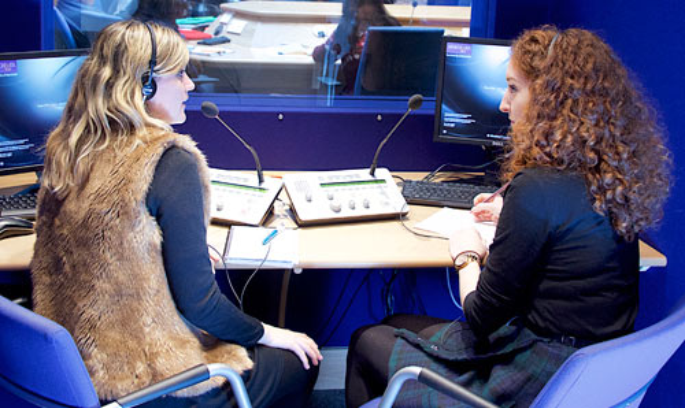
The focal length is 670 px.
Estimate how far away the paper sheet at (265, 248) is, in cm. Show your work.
Endpoints: (225, 247), (298, 247)
True span ≈ 19.1 cm
Apparent span = 298 − 225 = 73 px
Depth = focal length × true span / apparent span = 670 × 19.1 / 73 = 175.3 cm
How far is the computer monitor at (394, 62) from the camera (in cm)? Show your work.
Endpoints: (359, 62), (439, 62)
True span ≈ 32.3 cm
Apparent span = 439 − 359 = 80 px
Depth = focal length × true span / apparent span = 670 × 32.3 / 80 = 270.5 cm
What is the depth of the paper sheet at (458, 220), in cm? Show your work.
Endpoints: (417, 223), (493, 238)
True span ≈ 22.7 cm
Apparent span = √((493 − 417)² + (238 − 223)²) = 77 px
Depth = focal length × true span / apparent span = 670 × 22.7 / 77 = 197.5 cm
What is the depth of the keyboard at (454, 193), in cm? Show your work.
Endpoints: (401, 182), (495, 190)
True span ≈ 30.4 cm
Apparent span = √((495 − 401)² + (190 − 182)²) = 94 px
Depth = focal length × true span / apparent span = 670 × 30.4 / 94 = 216.7 cm
